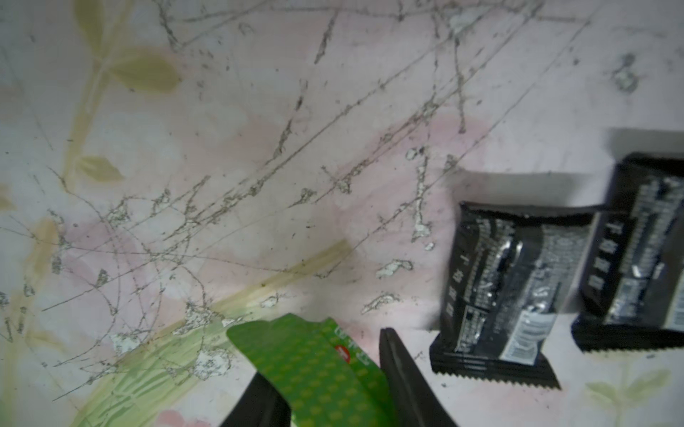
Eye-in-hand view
The estimated depth of the spot at column 226, row 100 from the camera is 4 inches.
The spot at column 551, row 259 lies at a distance from the spot at column 241, row 369 of about 6 inches.
The estimated depth of the spot at column 70, row 62 from the camera is 4 inches.
The nearer to the camera, of the spot at column 265, row 227 and the spot at column 241, row 369, is the spot at column 265, row 227.
Between the spot at column 551, row 259 and the spot at column 420, row 346, the nearer to the camera turns out to be the spot at column 551, row 259.
From the viewpoint of this photo, the spot at column 538, row 172 is 4 inches away.
